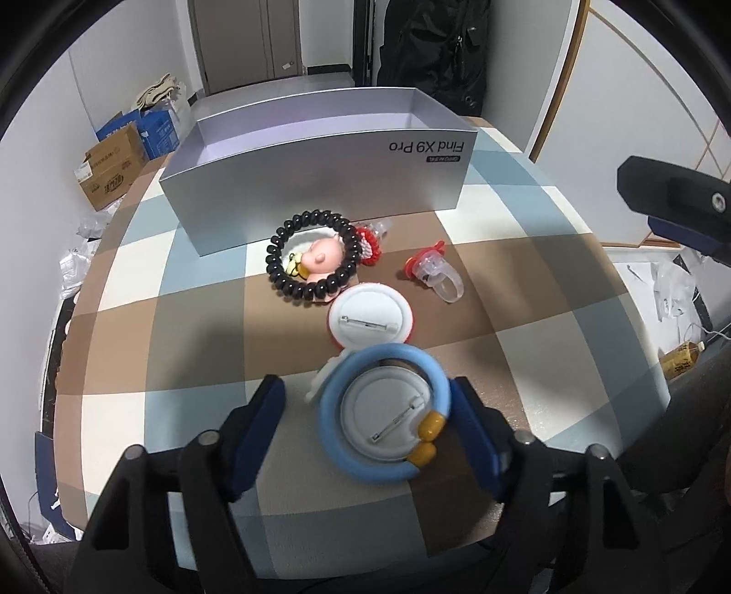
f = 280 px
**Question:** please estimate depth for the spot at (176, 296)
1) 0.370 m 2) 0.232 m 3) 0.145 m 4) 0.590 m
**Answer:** 3

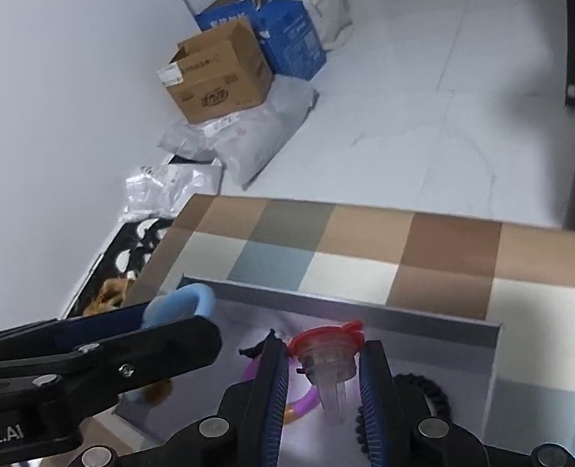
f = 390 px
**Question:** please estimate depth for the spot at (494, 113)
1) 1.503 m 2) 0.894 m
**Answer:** 2

